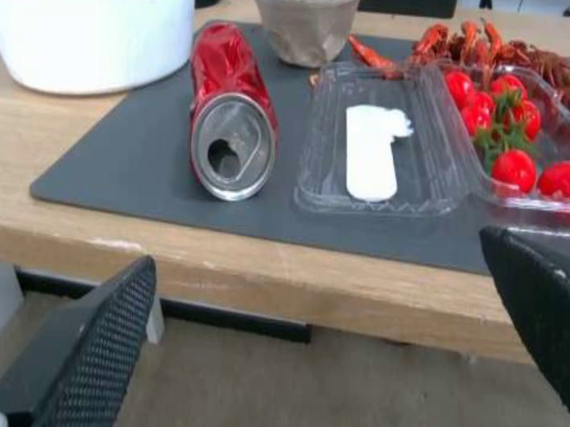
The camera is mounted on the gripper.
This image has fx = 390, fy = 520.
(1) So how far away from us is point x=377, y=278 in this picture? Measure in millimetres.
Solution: 217
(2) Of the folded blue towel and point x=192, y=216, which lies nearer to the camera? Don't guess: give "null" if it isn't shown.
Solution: null
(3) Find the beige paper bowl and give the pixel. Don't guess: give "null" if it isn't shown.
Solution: x=307, y=10
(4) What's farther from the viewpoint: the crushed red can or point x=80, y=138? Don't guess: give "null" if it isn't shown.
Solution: point x=80, y=138
